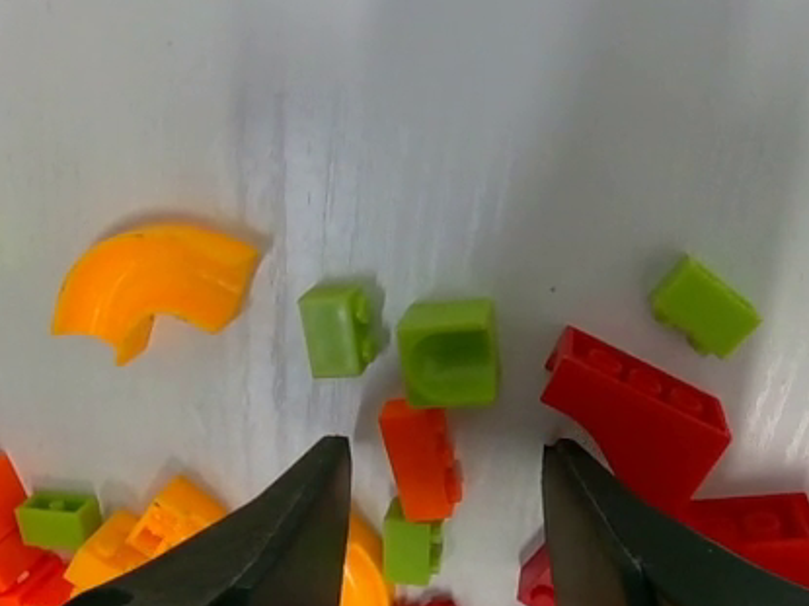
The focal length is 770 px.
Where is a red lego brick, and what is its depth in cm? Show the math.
Location: (659, 431)
Opposite edges: (549, 384), (713, 466)
Size in pixels = √((713 - 549)² + (466 - 384)²) = 183 px
Physical size ≈ 3.2 cm
Depth = focal length · physical size / size in pixels = 770 · 3.2 / 183 = 13.5 cm
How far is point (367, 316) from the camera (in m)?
0.144
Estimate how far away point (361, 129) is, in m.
0.133
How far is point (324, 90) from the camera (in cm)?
13.2
